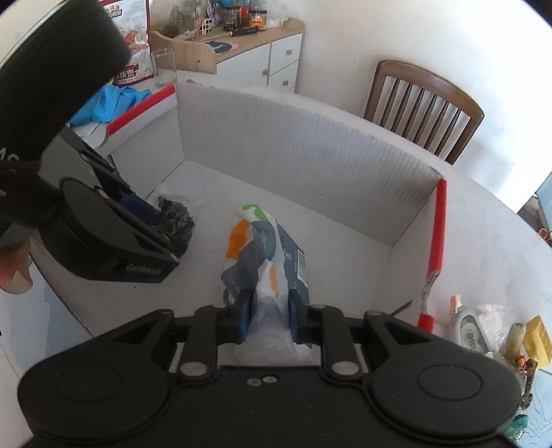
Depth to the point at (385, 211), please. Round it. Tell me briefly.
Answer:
I'd say 23 cm.
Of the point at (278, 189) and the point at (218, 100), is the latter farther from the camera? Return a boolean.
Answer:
False
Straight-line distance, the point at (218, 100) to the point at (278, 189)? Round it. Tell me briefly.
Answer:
They're about 11 cm apart.
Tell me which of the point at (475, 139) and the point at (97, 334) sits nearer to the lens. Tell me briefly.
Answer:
the point at (97, 334)
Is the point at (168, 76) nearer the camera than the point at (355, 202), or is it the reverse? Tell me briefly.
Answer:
The nearer one is the point at (355, 202).
